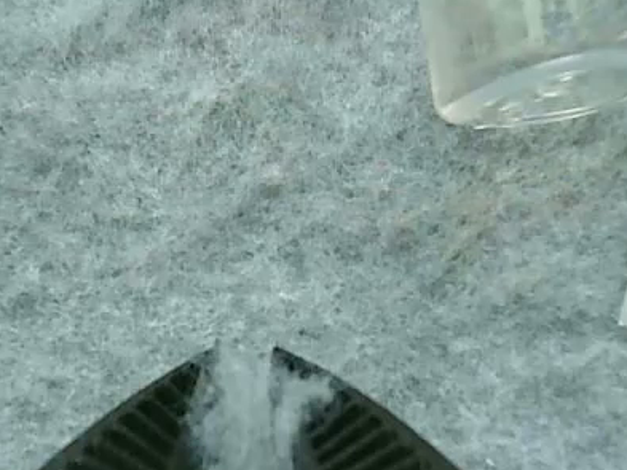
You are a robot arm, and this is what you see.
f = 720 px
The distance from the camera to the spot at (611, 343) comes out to 13.4 cm.
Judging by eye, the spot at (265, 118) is 14.0 cm from the camera.
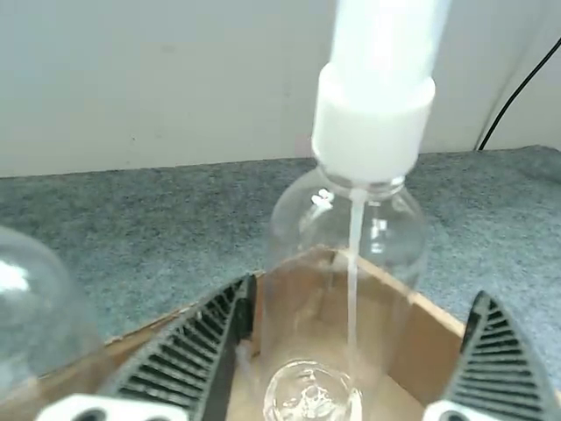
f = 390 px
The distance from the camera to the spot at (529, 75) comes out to 35.4 cm.
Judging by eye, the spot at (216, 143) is 30.4 cm from the camera.
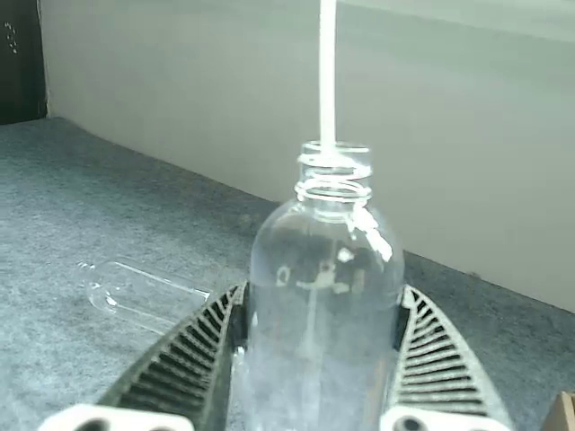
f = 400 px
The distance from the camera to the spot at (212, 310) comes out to 10.5 cm.
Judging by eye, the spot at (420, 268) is 44.2 cm from the camera.
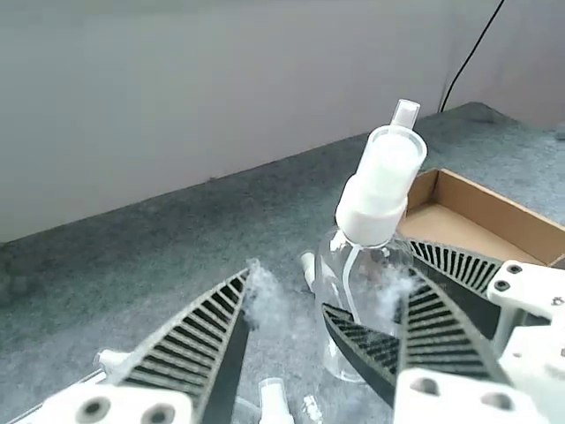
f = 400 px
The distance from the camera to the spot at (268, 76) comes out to 48.6 cm.
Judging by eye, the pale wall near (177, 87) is 43.8 cm from the camera.
